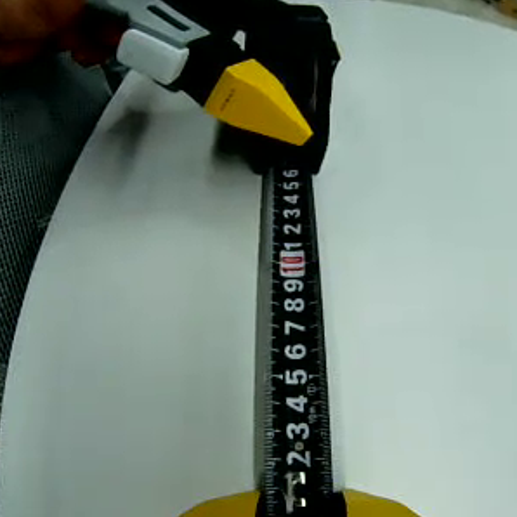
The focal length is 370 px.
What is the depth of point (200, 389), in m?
0.139
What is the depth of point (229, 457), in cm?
12.8
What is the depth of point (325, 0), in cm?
37.1
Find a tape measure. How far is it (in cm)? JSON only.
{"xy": [294, 380], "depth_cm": 12.4}
